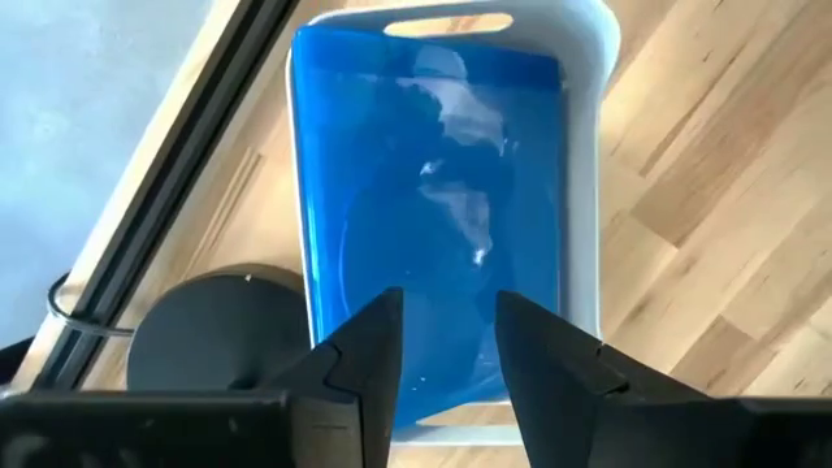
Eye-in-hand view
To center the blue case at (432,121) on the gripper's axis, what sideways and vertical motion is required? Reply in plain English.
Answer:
It's 0.005 m to the left and 0.041 m up.
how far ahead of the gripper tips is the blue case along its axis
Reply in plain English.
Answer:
0.078 m more.
